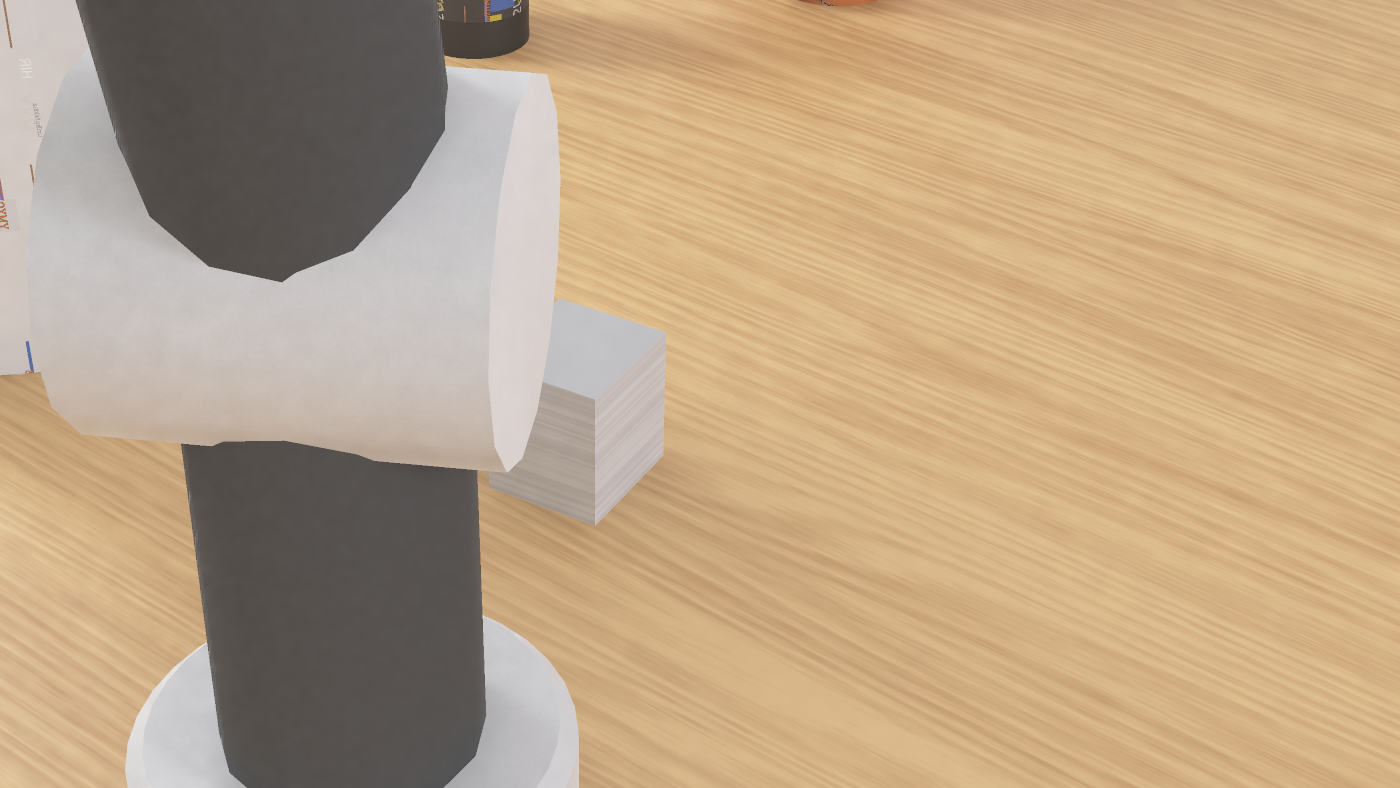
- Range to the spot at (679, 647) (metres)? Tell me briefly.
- About 0.542 metres from the camera.
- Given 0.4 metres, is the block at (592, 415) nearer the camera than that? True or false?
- False.
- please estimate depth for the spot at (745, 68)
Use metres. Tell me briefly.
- Somewhere near 0.821 metres.
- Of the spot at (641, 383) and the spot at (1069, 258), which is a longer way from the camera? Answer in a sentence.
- The spot at (1069, 258) is more distant.
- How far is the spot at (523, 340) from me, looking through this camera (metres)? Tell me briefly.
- Roughly 0.399 metres from the viewpoint.
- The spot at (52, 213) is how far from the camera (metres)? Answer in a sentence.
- Its depth is about 0.366 metres.
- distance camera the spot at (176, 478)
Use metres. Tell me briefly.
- Close to 0.595 metres.
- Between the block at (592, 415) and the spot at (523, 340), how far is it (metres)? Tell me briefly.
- Around 0.165 metres.
